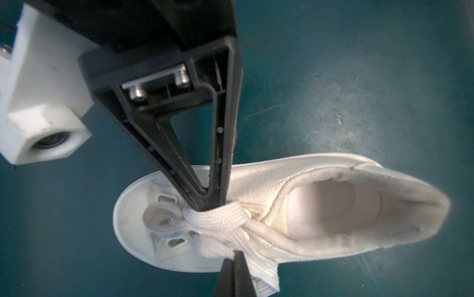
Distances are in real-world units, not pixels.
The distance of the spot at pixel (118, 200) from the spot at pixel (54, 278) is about 19.0 centimeters.
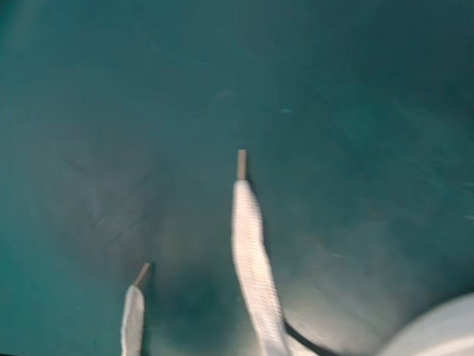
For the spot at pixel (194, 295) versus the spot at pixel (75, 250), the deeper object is the spot at pixel (75, 250).
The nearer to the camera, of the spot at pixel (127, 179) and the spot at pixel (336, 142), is the spot at pixel (336, 142).
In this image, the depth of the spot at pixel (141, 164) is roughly 27.6 centimeters.
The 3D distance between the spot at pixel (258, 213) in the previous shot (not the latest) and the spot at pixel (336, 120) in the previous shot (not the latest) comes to 13.4 centimeters.
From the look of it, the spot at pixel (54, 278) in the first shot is 22.0 centimeters from the camera.
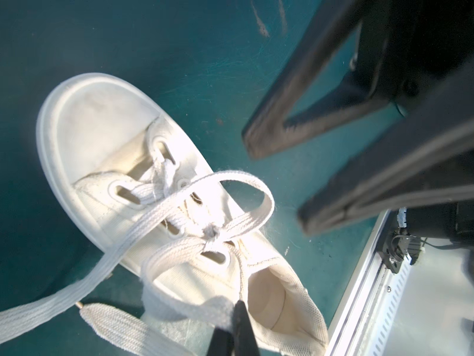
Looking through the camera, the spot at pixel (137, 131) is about 13.2 centimeters away.
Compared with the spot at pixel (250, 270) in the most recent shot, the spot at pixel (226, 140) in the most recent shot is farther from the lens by 8.3 centimeters.
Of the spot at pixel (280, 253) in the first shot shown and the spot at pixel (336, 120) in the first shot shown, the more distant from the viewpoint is the spot at pixel (336, 120) in the first shot shown.
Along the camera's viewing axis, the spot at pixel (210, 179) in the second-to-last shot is 24.5 centimeters out.
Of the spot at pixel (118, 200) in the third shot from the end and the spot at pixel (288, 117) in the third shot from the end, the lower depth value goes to the spot at pixel (118, 200) in the third shot from the end.
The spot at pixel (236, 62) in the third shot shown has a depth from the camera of 23.2 centimeters.
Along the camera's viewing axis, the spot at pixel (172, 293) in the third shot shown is 11.9 centimeters out.
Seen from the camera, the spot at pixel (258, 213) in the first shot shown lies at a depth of 10.3 centimeters.
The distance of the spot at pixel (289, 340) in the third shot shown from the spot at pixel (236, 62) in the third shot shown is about 25.2 centimeters.
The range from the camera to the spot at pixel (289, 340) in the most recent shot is 13.9 centimeters.
